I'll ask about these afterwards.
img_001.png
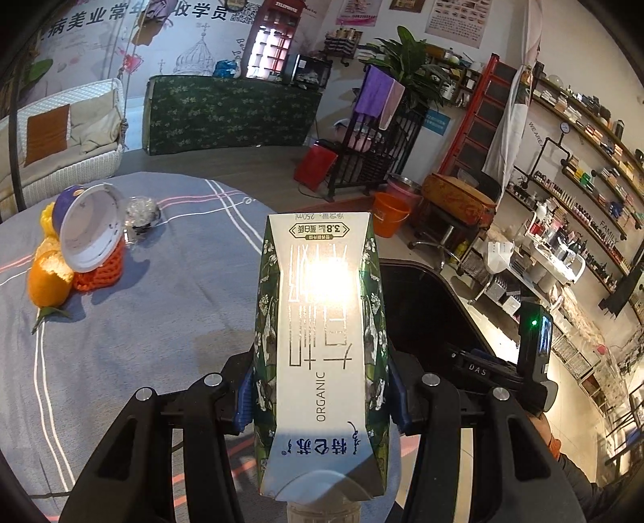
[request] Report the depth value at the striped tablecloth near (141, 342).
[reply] 159 millimetres
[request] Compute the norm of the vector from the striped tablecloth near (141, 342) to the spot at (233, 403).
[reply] 155 millimetres
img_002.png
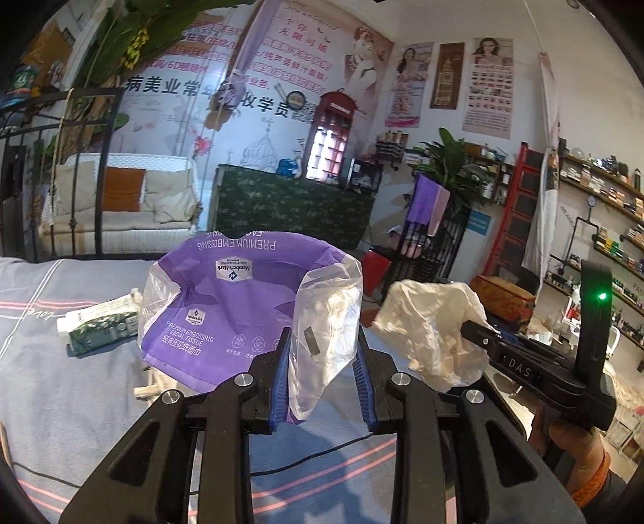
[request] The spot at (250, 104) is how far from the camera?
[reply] 2132 millimetres
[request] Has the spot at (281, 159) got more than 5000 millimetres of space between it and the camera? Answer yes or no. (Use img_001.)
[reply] no
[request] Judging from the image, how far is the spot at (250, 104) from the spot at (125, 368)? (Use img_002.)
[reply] 2756 millimetres
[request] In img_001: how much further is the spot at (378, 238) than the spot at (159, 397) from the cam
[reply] 1698 millimetres
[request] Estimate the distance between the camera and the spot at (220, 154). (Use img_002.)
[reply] 2227 millimetres
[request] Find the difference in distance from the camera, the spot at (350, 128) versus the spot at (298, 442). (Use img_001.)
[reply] 1260 millimetres
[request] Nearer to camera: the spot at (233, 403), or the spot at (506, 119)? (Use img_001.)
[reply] the spot at (233, 403)
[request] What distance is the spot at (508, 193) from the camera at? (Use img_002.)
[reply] 1625 millimetres
